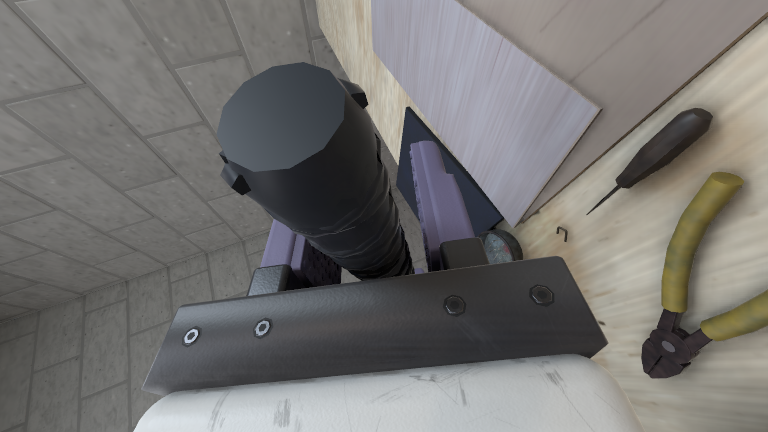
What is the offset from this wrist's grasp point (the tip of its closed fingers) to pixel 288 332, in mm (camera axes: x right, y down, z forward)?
(-16, 40, -66)

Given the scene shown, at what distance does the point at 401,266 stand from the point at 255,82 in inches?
2.96

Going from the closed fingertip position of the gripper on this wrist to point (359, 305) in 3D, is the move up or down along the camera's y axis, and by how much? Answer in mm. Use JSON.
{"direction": "down", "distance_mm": 34}

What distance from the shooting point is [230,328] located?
0.067m

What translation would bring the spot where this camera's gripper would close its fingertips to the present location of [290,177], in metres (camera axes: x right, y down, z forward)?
(-0.007, 0.009, -0.095)

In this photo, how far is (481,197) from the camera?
0.380 m

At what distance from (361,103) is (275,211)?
0.020m

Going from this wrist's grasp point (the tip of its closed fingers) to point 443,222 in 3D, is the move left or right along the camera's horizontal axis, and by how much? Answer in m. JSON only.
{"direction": "right", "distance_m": 0.022}

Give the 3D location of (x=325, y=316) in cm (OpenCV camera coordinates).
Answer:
(-1.3, 2.3, 6.5)

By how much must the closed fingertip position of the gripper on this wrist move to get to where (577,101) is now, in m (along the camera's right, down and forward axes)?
(0.149, -0.072, 0.086)

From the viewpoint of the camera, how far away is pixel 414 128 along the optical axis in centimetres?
50.2

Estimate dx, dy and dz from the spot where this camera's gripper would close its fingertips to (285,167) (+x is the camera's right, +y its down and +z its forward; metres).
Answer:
(-0.007, 0.008, -0.096)

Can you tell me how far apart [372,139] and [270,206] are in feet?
0.059

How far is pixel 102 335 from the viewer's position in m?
1.582

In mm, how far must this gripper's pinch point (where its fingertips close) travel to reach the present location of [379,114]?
590

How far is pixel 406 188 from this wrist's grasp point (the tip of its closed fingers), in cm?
52.6

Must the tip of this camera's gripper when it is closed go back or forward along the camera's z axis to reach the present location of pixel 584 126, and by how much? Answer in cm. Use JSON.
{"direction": "forward", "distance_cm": 8.7}

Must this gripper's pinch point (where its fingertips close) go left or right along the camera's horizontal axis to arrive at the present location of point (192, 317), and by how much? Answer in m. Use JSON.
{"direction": "left", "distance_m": 0.042}

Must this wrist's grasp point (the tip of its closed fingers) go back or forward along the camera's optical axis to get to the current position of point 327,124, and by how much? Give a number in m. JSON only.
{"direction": "back", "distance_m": 0.094}

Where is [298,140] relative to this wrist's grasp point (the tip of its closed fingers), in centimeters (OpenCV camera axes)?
(-0.6, 0.5, -9.5)
